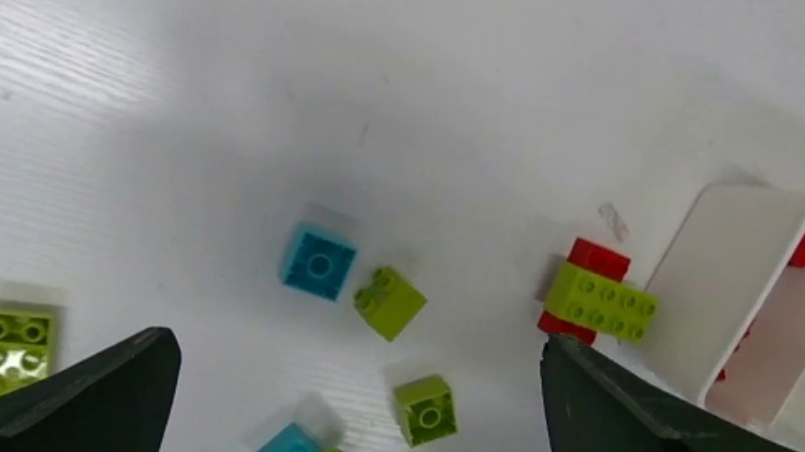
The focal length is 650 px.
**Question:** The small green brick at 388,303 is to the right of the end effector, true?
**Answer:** yes

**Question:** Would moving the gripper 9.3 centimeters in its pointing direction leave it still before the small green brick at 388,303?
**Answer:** yes

